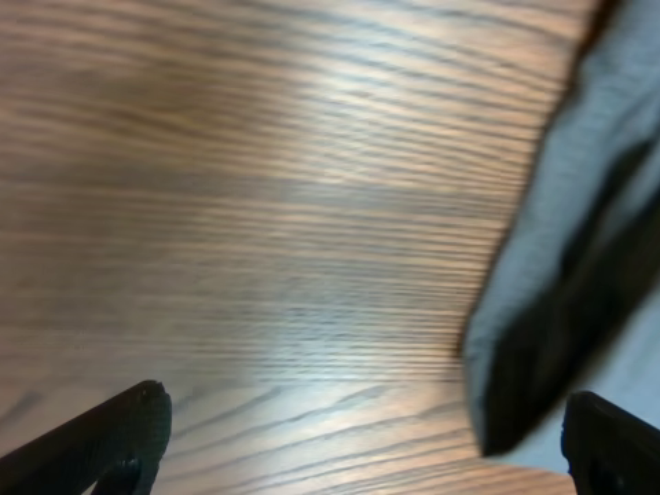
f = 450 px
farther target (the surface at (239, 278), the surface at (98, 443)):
The surface at (239, 278).
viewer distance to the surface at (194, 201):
17.0 cm.
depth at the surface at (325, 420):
20.6 cm.
